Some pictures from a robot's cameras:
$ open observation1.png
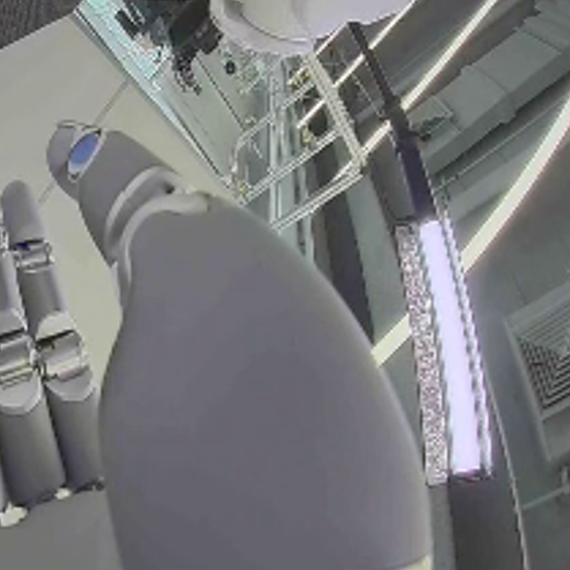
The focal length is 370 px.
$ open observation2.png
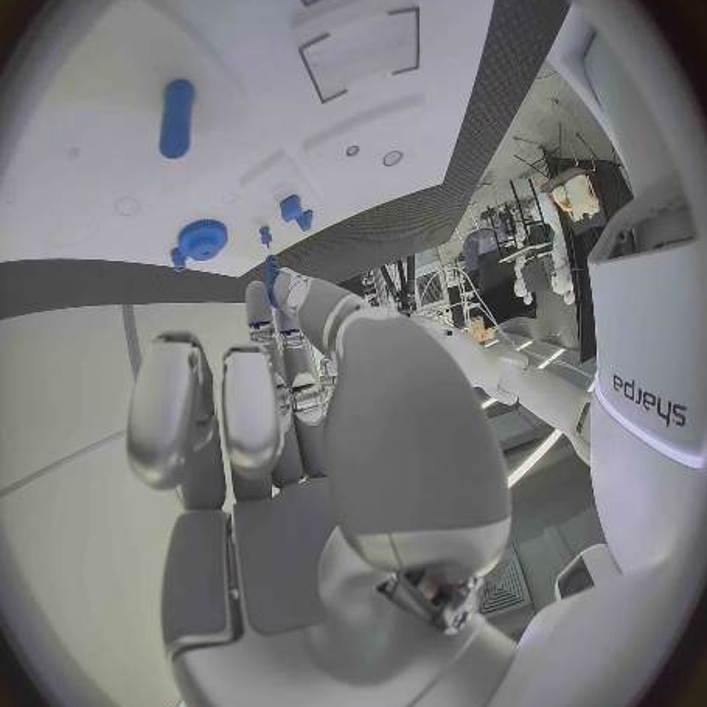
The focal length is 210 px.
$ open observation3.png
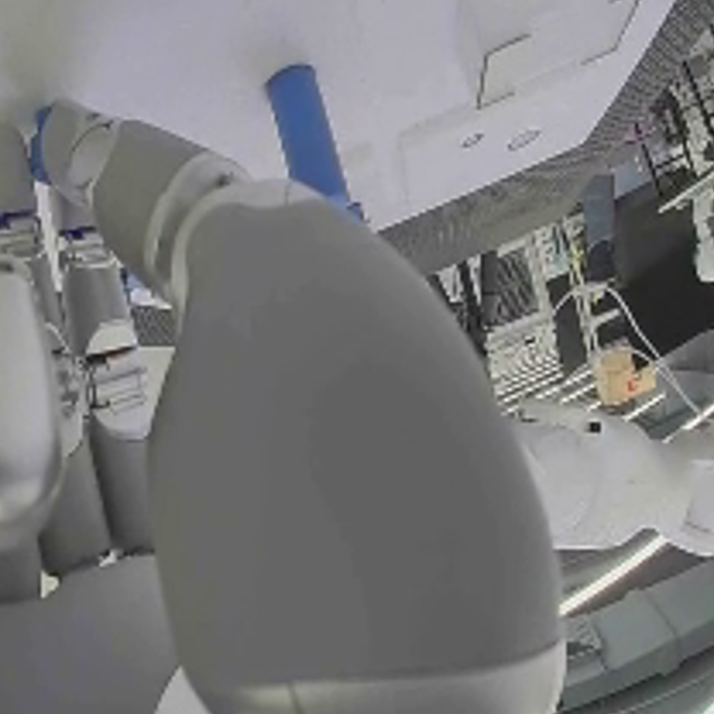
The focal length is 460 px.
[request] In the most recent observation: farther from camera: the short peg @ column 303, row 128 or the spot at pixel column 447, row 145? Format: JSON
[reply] {"value": "spot at pixel column 447, row 145"}
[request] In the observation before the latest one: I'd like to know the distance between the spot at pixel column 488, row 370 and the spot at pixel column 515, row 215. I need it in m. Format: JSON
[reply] {"value_m": 2.53}
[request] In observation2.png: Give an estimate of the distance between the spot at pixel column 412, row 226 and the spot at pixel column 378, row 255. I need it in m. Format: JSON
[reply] {"value_m": 0.16}
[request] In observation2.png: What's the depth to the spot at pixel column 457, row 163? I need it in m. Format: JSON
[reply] {"value_m": 0.22}
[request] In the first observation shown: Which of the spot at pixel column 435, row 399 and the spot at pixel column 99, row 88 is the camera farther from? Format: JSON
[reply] {"value": "spot at pixel column 99, row 88"}
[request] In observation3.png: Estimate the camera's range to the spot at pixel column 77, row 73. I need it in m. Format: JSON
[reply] {"value_m": 0.10}
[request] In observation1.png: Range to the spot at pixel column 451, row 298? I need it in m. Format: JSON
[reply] {"value_m": 0.61}
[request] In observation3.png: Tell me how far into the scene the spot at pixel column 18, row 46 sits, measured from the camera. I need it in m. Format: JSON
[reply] {"value_m": 0.08}
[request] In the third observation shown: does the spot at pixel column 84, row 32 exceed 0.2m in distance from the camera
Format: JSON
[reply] {"value": false}
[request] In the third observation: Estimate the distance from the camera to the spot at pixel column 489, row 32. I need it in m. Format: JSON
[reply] {"value_m": 0.14}
